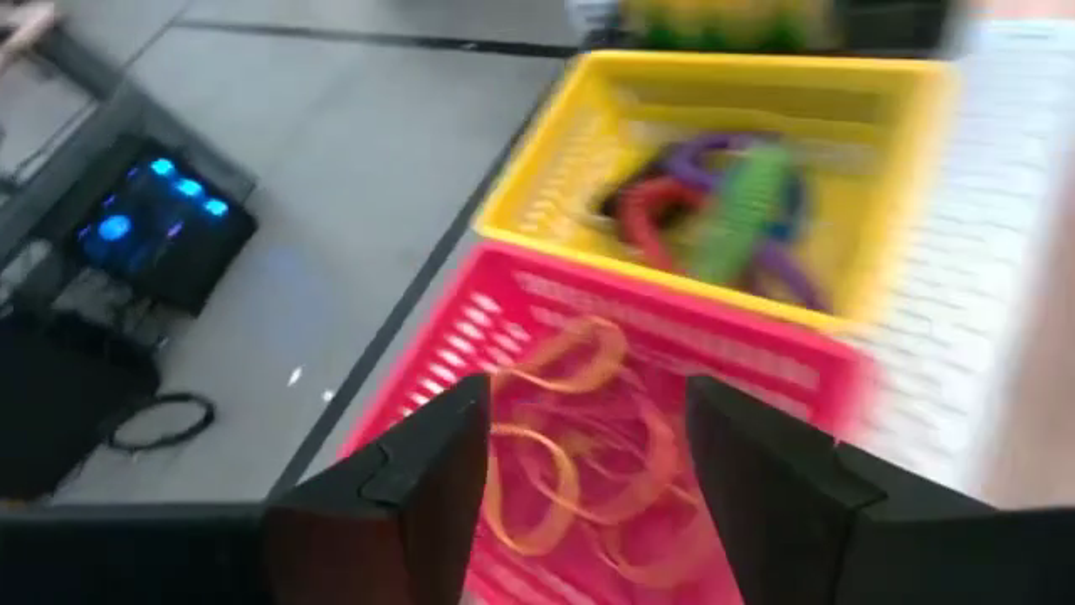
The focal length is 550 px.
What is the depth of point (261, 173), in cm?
239.5
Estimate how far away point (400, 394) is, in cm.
21.5
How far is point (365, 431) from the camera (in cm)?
20.6
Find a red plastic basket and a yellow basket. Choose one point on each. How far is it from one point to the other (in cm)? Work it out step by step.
Red plastic basket: at (521, 291), depth ≈ 24.0 cm
Yellow basket: at (852, 108), depth ≈ 21.6 cm
Offset in the image plane ≈ 15.2 cm
Depth offset = 24.0 - 21.6 = 2.4 cm
Total distance = √(offset in the image plane² + depth offset²) = √(15.2² + 2.4²) = 15.4 cm
